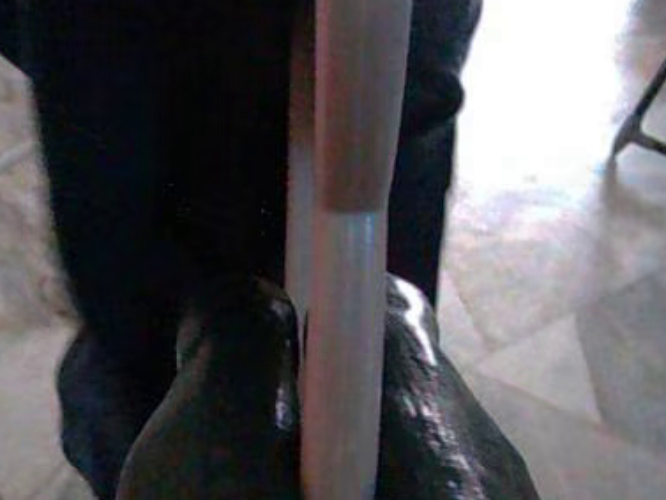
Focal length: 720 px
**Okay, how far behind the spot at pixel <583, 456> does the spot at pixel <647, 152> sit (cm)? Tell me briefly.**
Around 40.4 centimetres, I think.

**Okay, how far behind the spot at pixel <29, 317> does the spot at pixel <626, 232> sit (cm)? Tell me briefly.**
Around 27.5 centimetres, I think.

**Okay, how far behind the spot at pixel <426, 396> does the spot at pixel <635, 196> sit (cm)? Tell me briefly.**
Around 113.4 centimetres, I think.

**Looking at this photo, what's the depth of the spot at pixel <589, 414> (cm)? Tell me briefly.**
About 91.6 centimetres from the camera.

